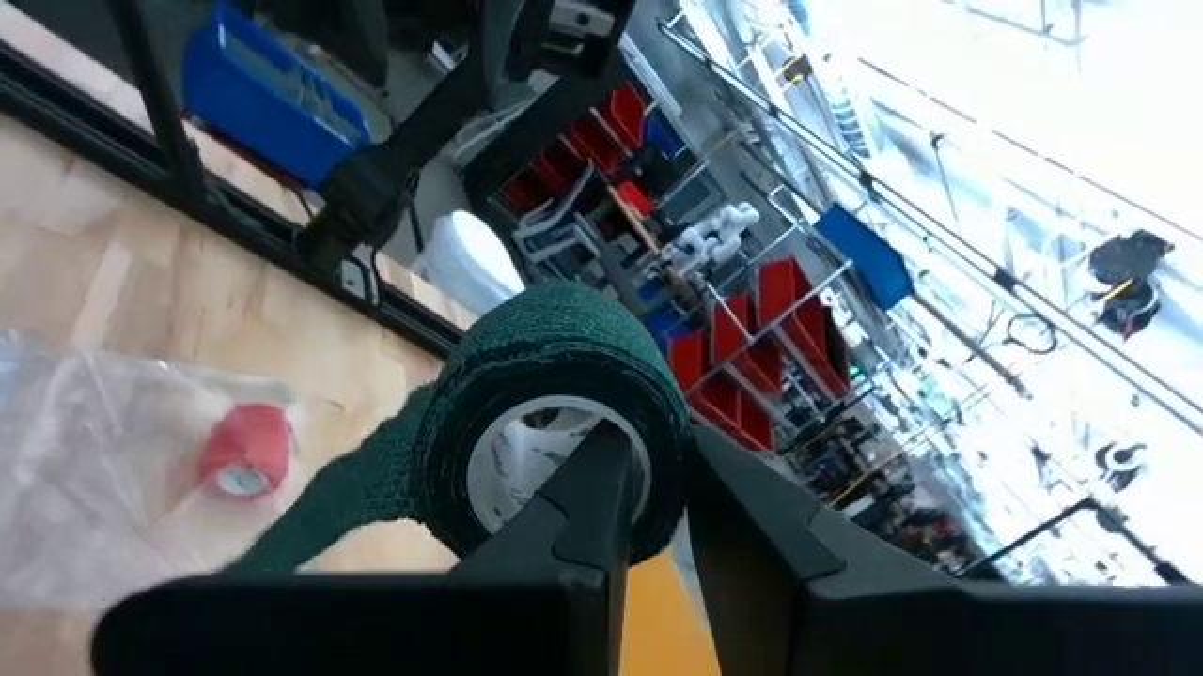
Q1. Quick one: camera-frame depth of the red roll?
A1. Estimated at 411 mm.

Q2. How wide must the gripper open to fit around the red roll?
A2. It measures about 60 mm.

